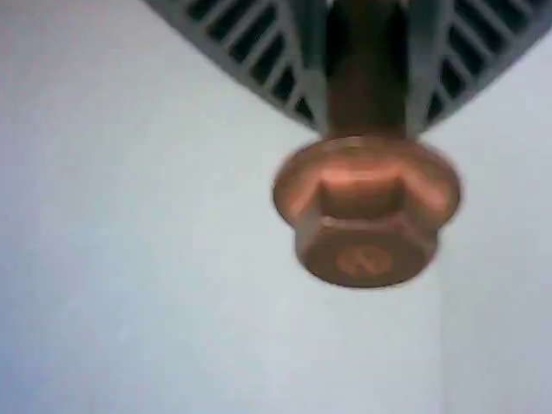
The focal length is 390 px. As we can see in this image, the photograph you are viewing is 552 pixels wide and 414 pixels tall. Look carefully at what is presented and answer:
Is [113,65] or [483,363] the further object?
[113,65]

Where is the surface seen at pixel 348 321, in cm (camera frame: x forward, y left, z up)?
(27.6, -5.1, -8.1)

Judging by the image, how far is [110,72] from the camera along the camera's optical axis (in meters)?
0.352

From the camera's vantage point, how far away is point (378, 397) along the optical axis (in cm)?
26.6

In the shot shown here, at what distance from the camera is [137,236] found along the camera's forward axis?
331 millimetres

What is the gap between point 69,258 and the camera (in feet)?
1.148

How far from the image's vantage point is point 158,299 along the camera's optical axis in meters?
0.321

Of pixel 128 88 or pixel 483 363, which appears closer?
pixel 483 363

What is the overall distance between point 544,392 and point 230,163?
0.855ft

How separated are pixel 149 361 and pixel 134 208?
12.6cm

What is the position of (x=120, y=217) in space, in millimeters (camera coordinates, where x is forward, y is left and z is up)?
(338, 134, -9)

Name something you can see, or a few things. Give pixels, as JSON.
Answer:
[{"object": "copper-coloured bolt", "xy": [367, 212]}]

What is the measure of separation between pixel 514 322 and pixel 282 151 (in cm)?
19.2

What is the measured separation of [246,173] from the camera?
30.8 centimetres

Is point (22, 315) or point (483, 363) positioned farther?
point (22, 315)

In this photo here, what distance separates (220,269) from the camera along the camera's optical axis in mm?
307

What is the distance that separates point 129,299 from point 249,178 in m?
0.144

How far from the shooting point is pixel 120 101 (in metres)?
0.347
